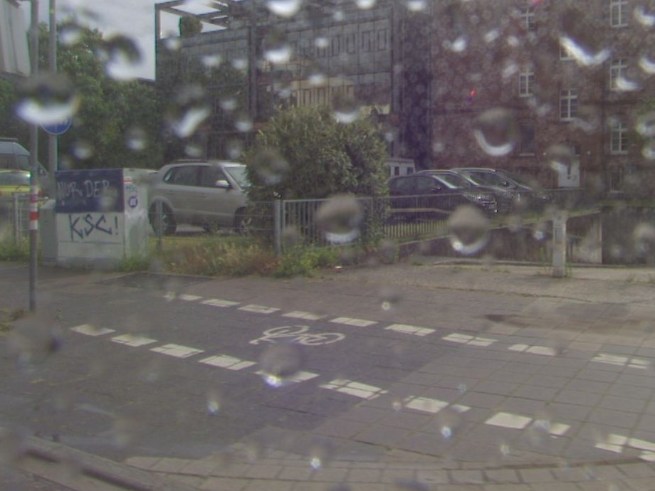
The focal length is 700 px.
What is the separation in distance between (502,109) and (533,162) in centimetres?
412

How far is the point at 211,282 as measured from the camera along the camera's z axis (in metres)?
10.2

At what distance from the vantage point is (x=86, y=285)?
34.0ft

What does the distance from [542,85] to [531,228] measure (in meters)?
27.0

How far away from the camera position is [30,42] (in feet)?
26.8

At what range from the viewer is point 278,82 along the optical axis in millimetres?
56906

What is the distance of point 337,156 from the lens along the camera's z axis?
488 inches

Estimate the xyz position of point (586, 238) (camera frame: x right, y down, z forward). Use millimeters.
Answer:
(9420, -250, 24686)

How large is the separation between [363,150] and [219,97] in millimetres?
50559

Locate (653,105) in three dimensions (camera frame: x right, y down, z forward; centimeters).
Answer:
(1646, -676, 3355)

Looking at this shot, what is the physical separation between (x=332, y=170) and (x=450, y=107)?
1487 inches

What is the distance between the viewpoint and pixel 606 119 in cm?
4197

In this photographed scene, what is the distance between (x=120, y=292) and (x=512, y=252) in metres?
11.8

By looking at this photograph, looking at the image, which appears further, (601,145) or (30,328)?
(601,145)

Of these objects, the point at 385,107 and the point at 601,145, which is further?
the point at 385,107

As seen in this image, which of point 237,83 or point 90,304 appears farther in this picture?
point 237,83

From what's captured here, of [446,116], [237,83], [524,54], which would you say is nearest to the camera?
[524,54]

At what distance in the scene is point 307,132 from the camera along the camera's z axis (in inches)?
498

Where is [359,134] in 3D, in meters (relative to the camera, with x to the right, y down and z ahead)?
(0.61, -1.98, 12.94)

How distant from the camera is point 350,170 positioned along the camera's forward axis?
13.0 metres

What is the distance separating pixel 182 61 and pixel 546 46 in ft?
111

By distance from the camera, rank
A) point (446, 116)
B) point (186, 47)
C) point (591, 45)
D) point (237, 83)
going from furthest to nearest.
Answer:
point (186, 47)
point (237, 83)
point (446, 116)
point (591, 45)

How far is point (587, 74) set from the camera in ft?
137
